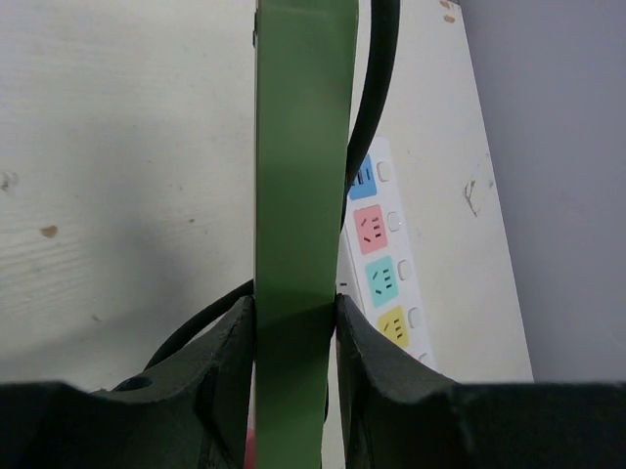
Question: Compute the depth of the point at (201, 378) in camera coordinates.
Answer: 74 millimeters.

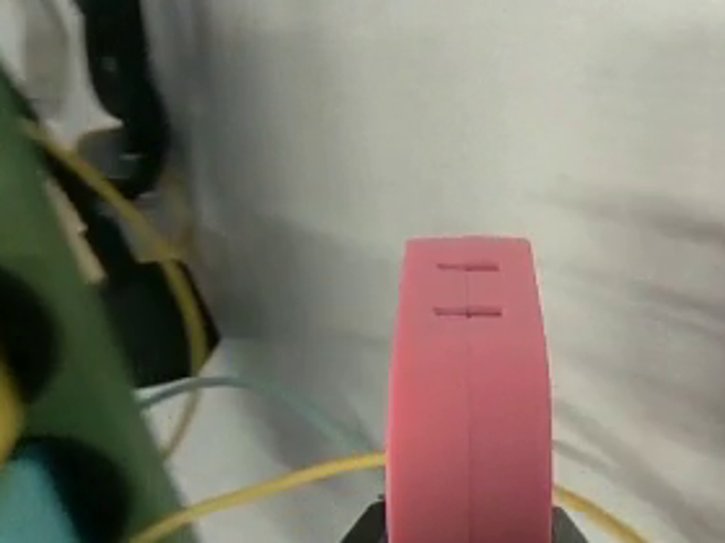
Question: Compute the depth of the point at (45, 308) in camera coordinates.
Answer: 236 millimeters.

